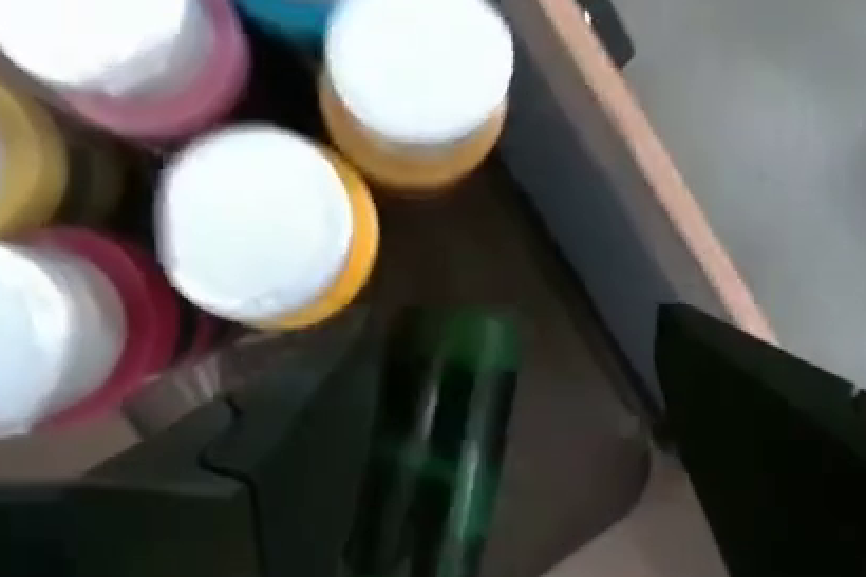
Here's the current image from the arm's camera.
Question: Exceeds 1 cm in width: the white cap @ (254, 203)?
Answer: yes

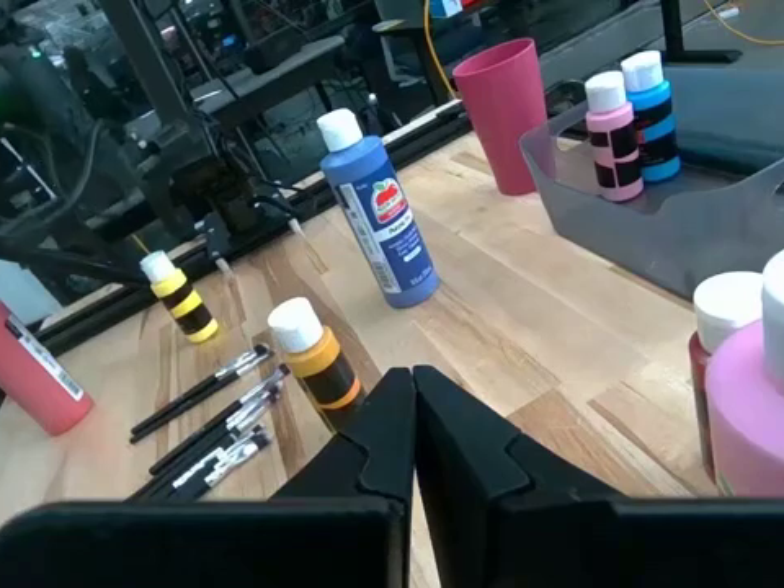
Question: Exceeds 2 cm in width: the blue bottle @ (355, 164)?
Answer: yes

